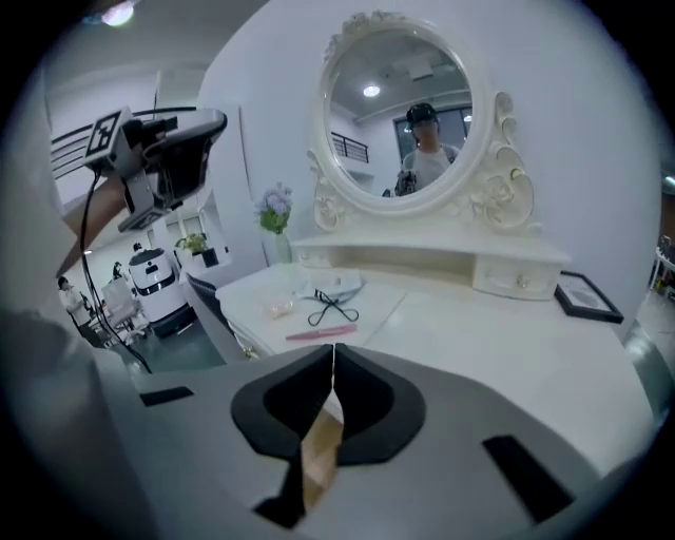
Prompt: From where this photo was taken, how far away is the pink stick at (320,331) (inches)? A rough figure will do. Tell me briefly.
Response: 9 inches or so.

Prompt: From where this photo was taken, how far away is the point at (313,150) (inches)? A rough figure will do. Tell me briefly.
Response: 20 inches or so.

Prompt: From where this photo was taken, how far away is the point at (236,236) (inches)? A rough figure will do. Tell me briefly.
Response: 38 inches or so.

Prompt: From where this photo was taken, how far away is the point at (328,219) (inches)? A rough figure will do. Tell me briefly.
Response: 23 inches or so.

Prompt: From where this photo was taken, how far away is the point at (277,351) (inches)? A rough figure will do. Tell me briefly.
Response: 8 inches or so.

